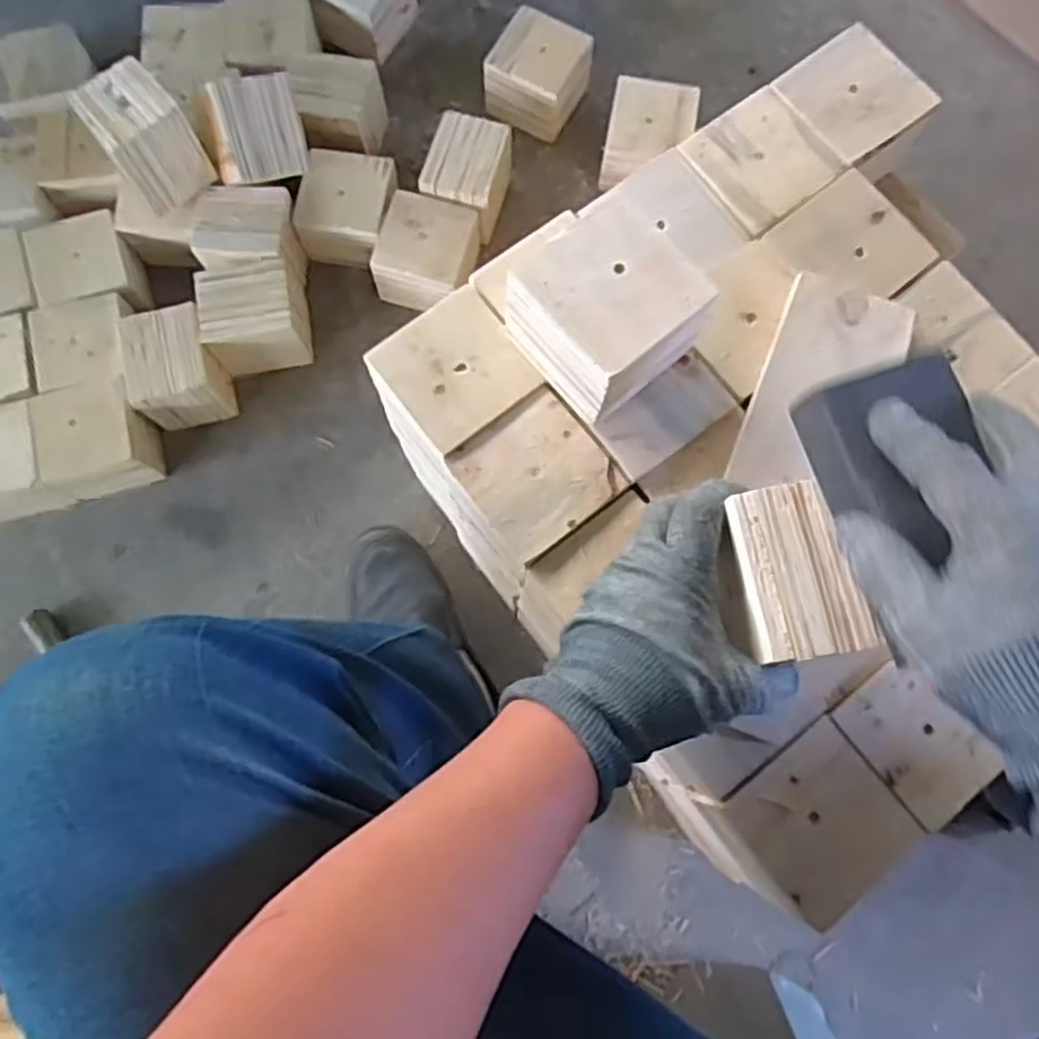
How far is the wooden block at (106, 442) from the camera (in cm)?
81.1
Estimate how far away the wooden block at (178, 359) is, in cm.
81.3
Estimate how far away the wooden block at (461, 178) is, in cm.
86.9
